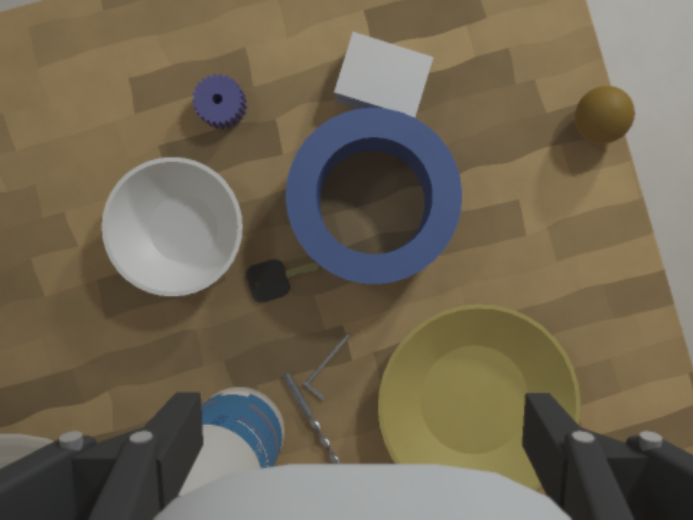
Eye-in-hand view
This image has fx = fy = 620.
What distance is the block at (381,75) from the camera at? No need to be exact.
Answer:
approx. 17 inches
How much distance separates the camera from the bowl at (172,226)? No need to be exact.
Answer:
approx. 18 inches
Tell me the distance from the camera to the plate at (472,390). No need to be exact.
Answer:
approx. 17 inches
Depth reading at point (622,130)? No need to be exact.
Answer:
approx. 16 inches
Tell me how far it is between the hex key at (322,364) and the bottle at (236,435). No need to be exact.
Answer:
approx. 4 inches
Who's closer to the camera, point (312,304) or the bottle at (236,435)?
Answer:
the bottle at (236,435)
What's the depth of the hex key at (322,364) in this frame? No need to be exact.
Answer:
approx. 17 inches
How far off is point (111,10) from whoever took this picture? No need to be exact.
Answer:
approx. 18 inches
